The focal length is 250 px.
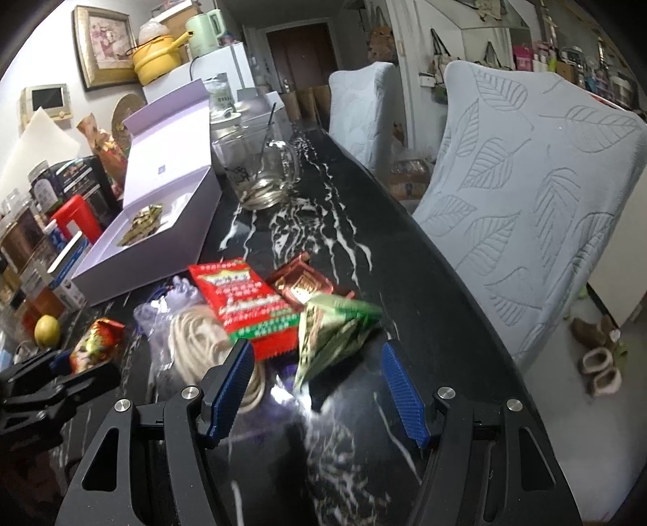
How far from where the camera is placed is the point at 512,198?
29.5 centimetres

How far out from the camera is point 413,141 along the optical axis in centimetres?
168.7

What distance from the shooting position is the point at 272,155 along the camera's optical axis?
28.4 centimetres

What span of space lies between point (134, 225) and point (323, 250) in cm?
33.7

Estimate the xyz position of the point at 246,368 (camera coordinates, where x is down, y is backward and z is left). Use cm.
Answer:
(4.1, -10.2, 3.2)

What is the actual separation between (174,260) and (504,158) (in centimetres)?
51.3

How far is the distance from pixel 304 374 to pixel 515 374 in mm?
137

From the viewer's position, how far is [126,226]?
38.8 cm

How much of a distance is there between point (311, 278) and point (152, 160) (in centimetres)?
46.4

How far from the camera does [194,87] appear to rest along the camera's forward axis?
14.89 inches

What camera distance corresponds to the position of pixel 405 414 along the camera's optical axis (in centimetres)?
7.8

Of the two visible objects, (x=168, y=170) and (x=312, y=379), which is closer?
(x=312, y=379)

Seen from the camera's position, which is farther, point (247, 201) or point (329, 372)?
point (247, 201)

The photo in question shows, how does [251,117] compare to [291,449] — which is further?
[251,117]

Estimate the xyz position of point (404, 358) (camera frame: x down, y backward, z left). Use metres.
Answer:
(0.034, -0.096, -0.036)

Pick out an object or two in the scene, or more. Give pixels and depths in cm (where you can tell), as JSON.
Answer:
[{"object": "red snack packet", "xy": [242, 302], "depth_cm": 17.6}, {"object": "brown foil packet", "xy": [301, 286], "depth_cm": 18.8}, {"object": "lemon", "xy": [47, 329]}, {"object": "red stool", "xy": [77, 219]}, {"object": "green patterned pouch", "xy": [332, 331], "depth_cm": 14.0}]

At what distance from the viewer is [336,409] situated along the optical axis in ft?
0.43

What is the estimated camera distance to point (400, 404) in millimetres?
85
